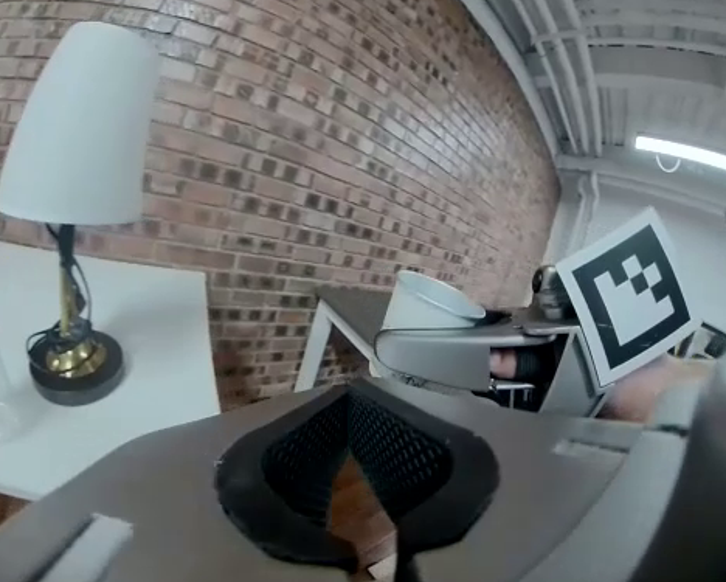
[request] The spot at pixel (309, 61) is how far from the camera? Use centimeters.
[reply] 48.8 centimeters or so.
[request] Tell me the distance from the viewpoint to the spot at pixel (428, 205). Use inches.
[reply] Approximately 40.7 inches.
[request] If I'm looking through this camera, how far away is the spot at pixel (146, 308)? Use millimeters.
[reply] The camera is 354 millimeters from the spot at pixel (146, 308).
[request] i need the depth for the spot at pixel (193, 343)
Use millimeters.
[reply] About 339 millimeters.
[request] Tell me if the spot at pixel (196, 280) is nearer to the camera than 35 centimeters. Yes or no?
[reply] No
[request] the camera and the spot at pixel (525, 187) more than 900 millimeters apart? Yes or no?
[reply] Yes
